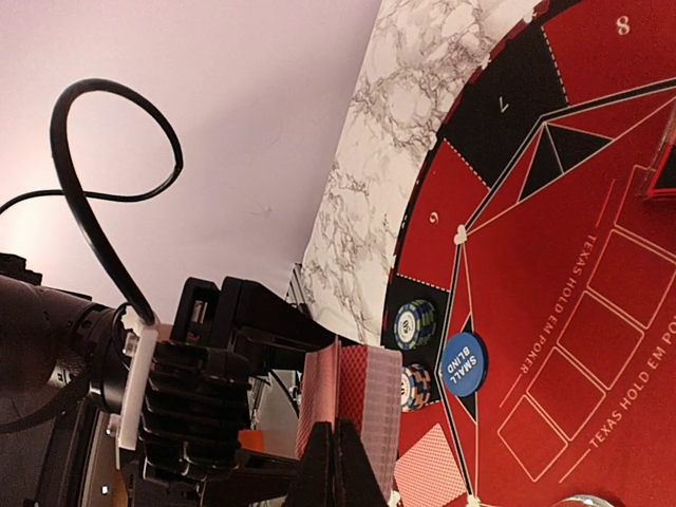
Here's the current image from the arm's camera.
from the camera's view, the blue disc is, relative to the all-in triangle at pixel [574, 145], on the left.
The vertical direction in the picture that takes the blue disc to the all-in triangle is up.
